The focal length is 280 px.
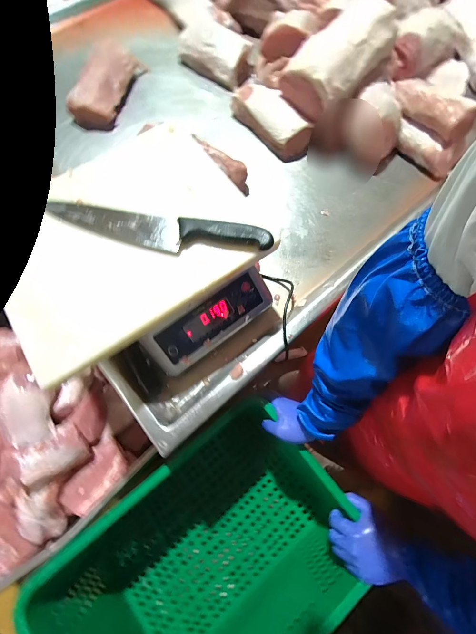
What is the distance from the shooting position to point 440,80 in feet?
2.067

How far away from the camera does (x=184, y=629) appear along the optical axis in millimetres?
604

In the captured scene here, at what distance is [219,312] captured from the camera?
1.520ft

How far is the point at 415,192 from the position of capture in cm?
59.7

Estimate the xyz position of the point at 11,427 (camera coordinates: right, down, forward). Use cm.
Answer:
(-46.9, 23.0, 57.7)

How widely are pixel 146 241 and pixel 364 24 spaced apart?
22.76 inches

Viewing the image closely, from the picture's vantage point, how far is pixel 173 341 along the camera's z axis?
17.36 inches

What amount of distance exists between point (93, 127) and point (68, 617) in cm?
98.1

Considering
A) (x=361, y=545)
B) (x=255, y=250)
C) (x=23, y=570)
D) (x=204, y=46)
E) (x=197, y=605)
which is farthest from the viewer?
(x=204, y=46)

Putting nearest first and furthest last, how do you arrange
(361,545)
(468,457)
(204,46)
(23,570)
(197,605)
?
(468,457), (361,545), (23,570), (197,605), (204,46)

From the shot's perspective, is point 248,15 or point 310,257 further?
point 248,15

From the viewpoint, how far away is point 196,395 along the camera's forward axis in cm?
46.1

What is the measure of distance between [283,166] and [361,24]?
0.261 meters

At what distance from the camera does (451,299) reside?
22.6 centimetres

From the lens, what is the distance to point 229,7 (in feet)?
2.559

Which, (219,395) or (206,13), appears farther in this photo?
(206,13)

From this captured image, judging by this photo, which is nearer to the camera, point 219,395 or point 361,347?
point 361,347

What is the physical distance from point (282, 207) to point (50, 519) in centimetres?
84.1

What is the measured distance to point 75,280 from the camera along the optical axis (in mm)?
405

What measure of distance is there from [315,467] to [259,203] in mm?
544

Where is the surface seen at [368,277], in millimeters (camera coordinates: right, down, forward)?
(140, -43, 299)

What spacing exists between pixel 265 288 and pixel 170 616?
751 mm

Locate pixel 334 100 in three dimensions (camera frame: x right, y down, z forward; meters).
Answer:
(0.193, -0.433, 0.555)
